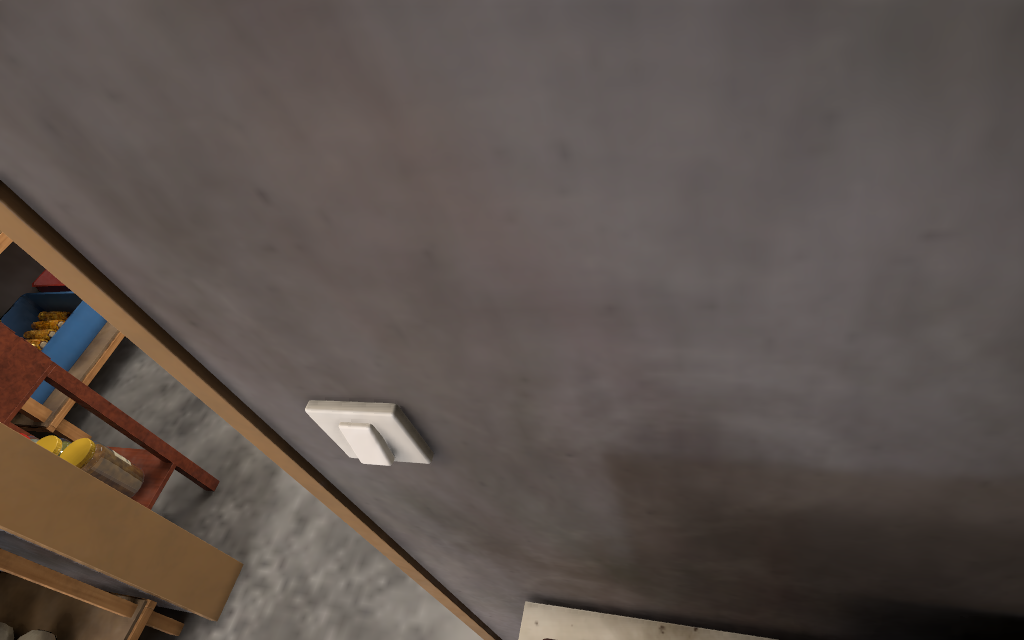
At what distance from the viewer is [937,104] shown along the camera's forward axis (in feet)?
0.714

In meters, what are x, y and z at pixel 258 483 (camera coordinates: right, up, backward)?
(-0.883, -0.569, -2.106)

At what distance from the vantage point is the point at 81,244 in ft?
1.315

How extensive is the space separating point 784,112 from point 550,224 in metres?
0.115

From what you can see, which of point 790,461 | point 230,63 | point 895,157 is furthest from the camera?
point 790,461

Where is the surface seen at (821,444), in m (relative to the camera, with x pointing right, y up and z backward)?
(0.208, -0.084, -0.407)

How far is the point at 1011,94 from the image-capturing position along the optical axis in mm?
210

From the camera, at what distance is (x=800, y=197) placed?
0.260 meters

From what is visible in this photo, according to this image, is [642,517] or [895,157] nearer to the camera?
[895,157]

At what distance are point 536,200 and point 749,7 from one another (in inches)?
4.73

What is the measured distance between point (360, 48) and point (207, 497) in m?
2.255

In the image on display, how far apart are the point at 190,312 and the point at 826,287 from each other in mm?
415

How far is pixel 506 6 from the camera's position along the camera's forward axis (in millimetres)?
222

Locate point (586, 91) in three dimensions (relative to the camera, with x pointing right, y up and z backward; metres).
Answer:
(0.030, 0.091, -0.242)

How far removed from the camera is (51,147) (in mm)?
332

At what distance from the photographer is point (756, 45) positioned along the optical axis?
215 mm

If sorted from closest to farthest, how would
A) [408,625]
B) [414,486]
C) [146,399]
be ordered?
[414,486] → [408,625] → [146,399]

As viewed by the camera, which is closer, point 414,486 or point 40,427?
point 414,486

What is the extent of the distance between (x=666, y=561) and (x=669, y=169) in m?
0.510

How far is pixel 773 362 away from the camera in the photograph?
35.0 centimetres

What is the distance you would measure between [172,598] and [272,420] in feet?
4.835

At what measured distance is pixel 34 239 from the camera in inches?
15.32

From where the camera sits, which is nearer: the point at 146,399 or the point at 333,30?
the point at 333,30
